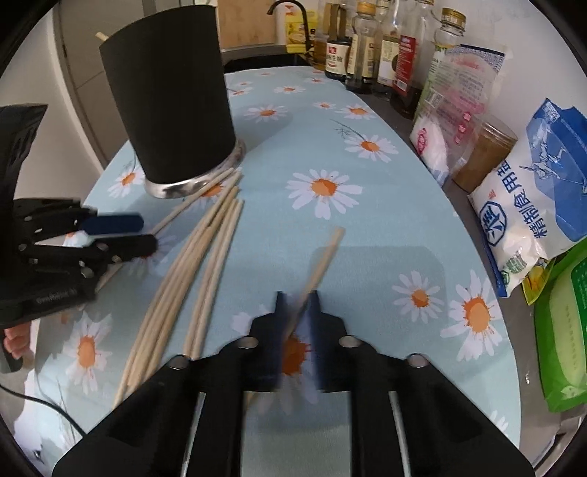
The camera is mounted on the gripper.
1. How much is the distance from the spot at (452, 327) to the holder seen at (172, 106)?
10.0 inches
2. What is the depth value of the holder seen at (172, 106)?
5.1 inches
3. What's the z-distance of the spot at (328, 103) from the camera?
12.2 inches
